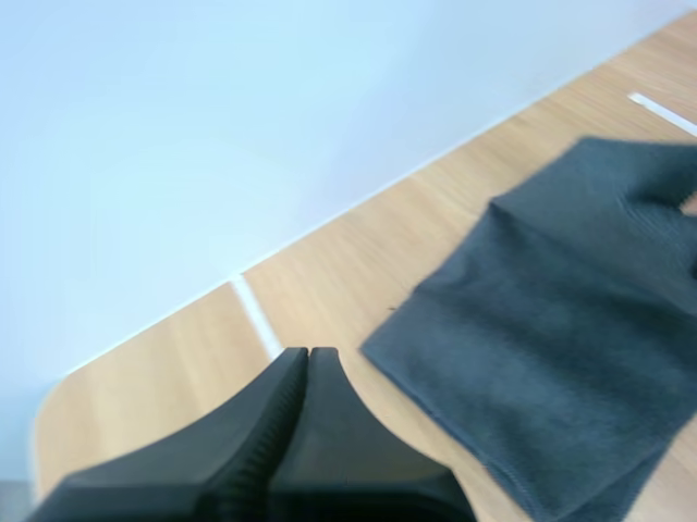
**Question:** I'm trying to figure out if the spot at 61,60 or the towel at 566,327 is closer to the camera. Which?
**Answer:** The spot at 61,60.

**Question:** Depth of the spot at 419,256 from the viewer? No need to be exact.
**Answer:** 14 in.

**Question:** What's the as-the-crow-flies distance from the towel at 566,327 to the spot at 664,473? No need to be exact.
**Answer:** 4 in.

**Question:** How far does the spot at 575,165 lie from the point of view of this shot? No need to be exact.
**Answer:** 14 in.

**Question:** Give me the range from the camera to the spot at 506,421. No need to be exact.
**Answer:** 11 in.

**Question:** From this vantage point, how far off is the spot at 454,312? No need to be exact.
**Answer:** 13 in.

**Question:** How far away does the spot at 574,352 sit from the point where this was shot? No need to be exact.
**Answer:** 11 in.

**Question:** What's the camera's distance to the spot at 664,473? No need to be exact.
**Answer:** 10 in.

